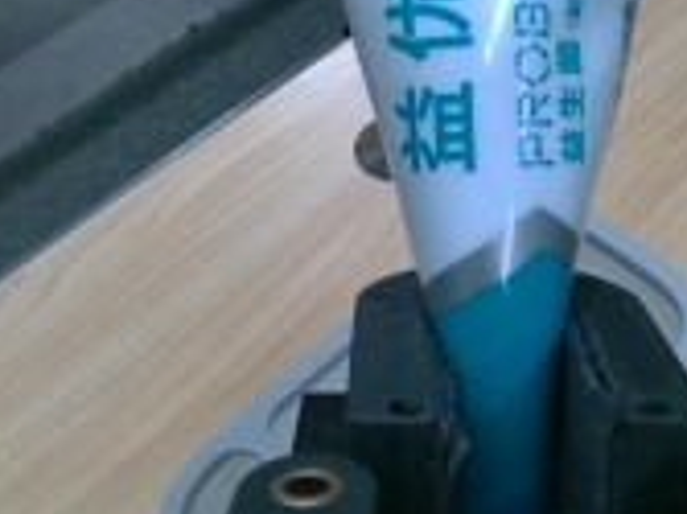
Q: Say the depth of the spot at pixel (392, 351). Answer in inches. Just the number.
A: 3.4
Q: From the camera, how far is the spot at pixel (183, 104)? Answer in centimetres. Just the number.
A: 145.2
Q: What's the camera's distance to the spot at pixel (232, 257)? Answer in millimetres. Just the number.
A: 423
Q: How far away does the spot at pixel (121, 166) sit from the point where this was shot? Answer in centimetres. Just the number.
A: 138.7
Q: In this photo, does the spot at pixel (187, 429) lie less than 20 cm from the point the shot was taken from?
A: no
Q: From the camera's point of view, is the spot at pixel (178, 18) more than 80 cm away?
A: yes
